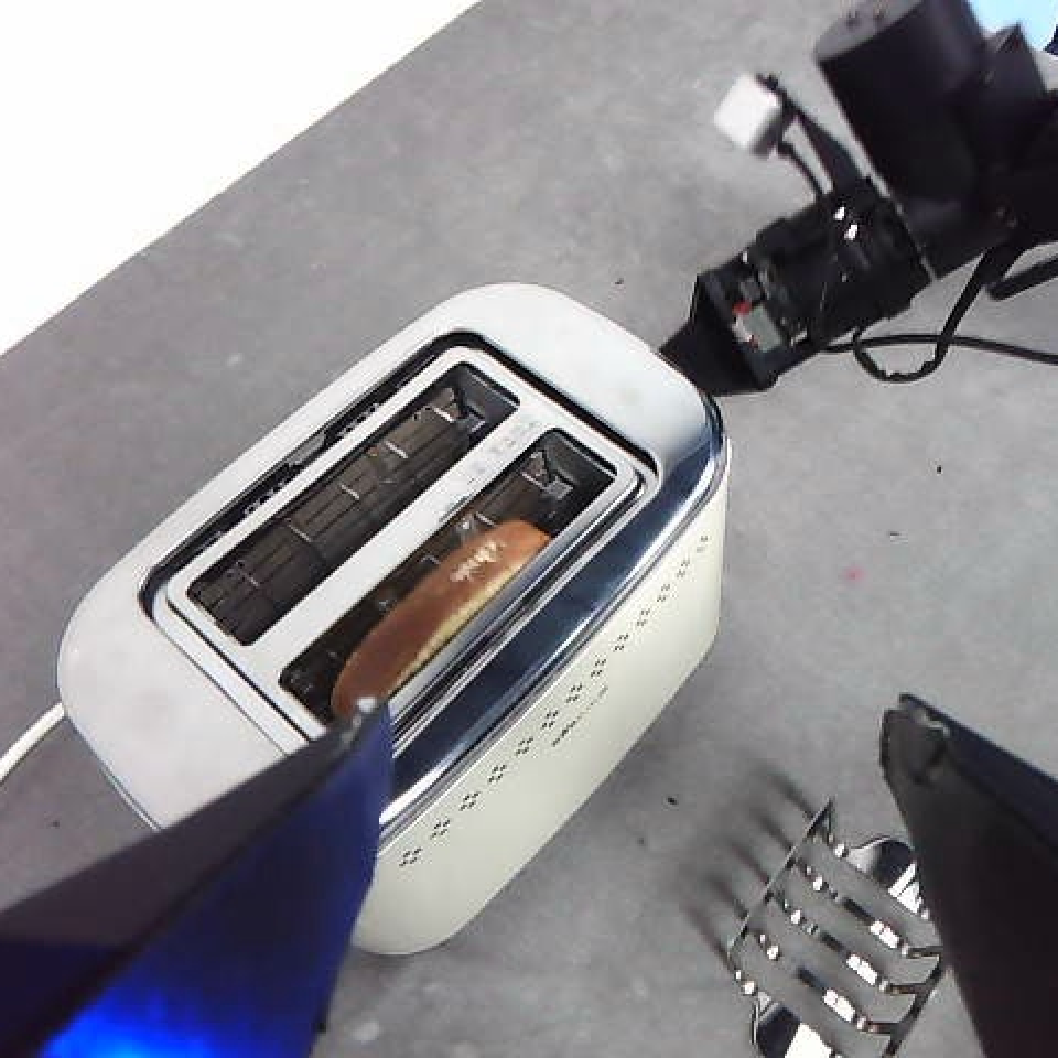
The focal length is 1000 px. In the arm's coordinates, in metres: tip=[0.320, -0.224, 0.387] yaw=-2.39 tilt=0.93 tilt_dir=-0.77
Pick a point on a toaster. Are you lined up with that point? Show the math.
Toaster: at (510, 406)
Spot straight below the gripper: (712, 1047)
Error right in the image ~ -0.067 m
Error up in the image ~ 0.215 m
Image right, in the arm's axes = (cos(yaw), sin(yaw)) = (cos(-2.39), sin(-2.39)) = (-0.731, -0.683)
Image up, in the arm's axes = (-sin(yaw), cos(yaw)) = (0.683, -0.731)
Move = error right * image right + error up * image up = -0.067 * (-0.731, -0.683) + 0.215 * (0.683, -0.731) = (0.196, -0.111) m
Goal = tip + move = (0.320, -0.224) + (0.196, -0.111) = (0.516, -0.335) m
Distance to move = sqrt(0.196**2 + (-0.111)**2) = 0.225 m
Lined up (within 0.02 m)? 0.225 >= 0.02, so no
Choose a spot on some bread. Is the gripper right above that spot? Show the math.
Bread: at (457, 589)
Spot straight below the gripper: (712, 1047)
Error right in the image ~ -0.082 m
Error up in the image ~ 0.132 m
Image right, in the arm's axes = (cos(yaw), sin(yaw)) = (cos(-2.39), sin(-2.39)) = (-0.731, -0.683)
Image up, in the arm's axes = (-sin(yaw), cos(yaw)) = (0.683, -0.731)
Move = error right * image right + error up * image up = -0.082 * (-0.731, -0.683) + 0.132 * (0.683, -0.731) = (0.150, -0.040) m
Goal = tip + move = (0.320, -0.224) + (0.150, -0.040) = (0.470, -0.264) m
Distance to move = sqrt(0.150**2 + (-0.040)**2) = 0.155 m
Lined up (within 0.02 m)? 0.155 >= 0.02, so no
